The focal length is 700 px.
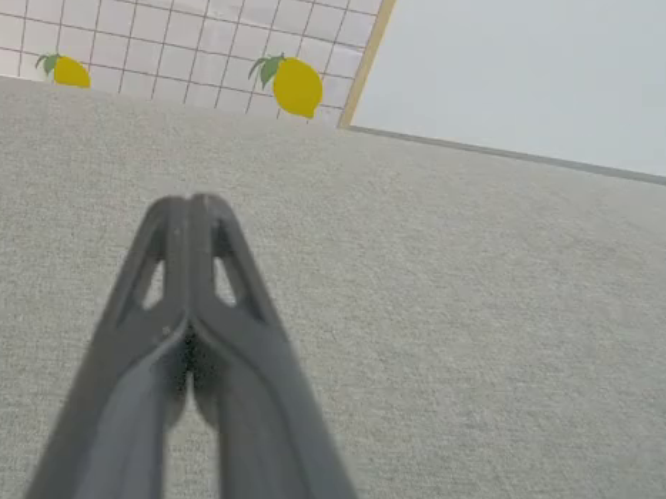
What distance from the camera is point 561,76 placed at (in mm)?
1321

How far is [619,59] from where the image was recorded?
1.332 m

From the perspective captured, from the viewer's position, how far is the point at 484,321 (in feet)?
1.223

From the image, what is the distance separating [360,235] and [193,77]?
67.0 centimetres

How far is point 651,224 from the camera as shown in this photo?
56.2 centimetres

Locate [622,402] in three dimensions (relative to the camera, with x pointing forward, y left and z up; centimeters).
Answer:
(36.0, -12.7, -6.7)

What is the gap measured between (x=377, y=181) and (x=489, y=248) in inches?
3.17

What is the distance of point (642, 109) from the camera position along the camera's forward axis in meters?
1.419

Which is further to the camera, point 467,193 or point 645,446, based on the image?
point 467,193

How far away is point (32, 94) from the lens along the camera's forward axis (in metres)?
0.423

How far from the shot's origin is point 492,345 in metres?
0.360

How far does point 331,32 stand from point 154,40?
0.255 metres

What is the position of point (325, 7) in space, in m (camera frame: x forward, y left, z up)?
(0.976, 0.007, 0.342)

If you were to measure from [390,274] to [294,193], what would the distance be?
3.10 inches

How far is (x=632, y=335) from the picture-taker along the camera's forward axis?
0.409 meters

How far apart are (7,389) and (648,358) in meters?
0.311

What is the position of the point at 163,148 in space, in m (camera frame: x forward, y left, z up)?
(0.412, 0.102, 0.061)

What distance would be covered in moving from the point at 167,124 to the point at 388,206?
15.1 centimetres

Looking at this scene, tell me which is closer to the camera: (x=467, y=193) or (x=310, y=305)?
(x=310, y=305)

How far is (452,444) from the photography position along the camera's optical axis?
11.79 inches
